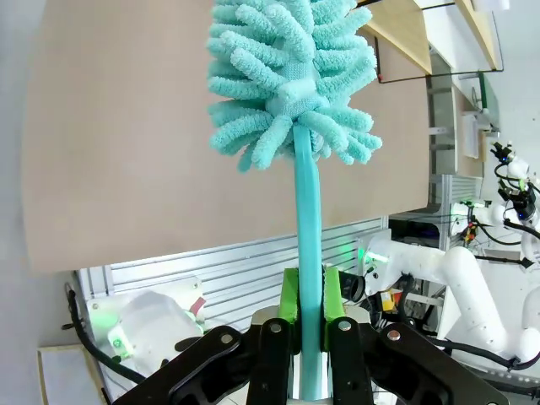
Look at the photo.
**Question:** Is the point at (36, 332) or the point at (71, 13) the nearer one?
**Answer:** Pretty sure it's the point at (71, 13).

**Question:** Estimate how far from the lens the duster near (291, 76) is.
**Answer:** Depth: 12 cm.

**Question:** Based on this photo, what's the distance between the point at (36, 332) and the duster near (291, 76)?
**Answer:** Somewhere around 136 cm.

**Question:** How far into the scene is the point at (462, 84), counting from the camera?
**Answer:** Estimated at 180 cm.

**Question:** Find the distance between the point at (123, 326) and the point at (462, 84).
**Answer:** About 240 cm apart.

